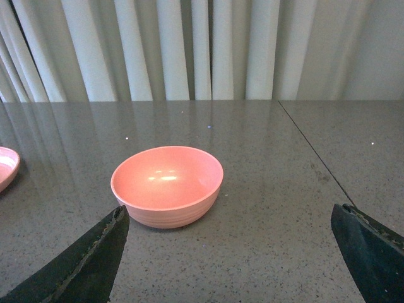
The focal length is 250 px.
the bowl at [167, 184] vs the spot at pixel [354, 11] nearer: the bowl at [167, 184]
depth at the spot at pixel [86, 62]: 25.3 inches
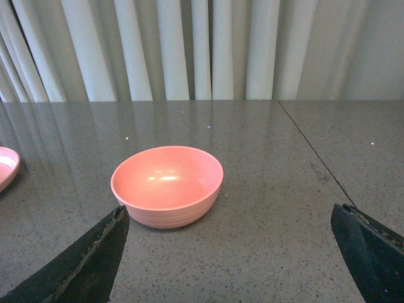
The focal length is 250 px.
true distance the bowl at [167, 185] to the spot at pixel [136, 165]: 2.1 inches
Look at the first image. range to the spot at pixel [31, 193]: 14.0 inches
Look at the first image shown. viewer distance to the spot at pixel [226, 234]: 11.2 inches
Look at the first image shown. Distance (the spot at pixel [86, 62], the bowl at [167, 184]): 18.3 inches
